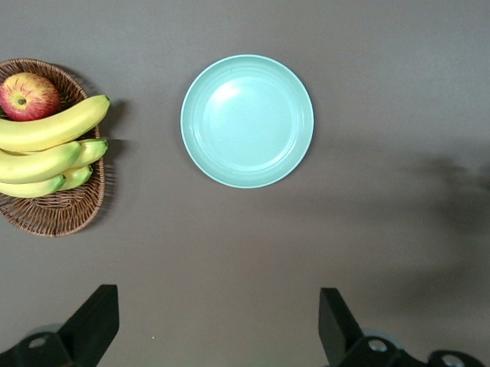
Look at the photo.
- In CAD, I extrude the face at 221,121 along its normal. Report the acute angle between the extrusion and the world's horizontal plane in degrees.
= 89
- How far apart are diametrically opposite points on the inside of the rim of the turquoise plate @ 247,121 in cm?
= 18.7
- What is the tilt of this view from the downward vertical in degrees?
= 15
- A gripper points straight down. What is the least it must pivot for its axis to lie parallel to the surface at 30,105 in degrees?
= 84
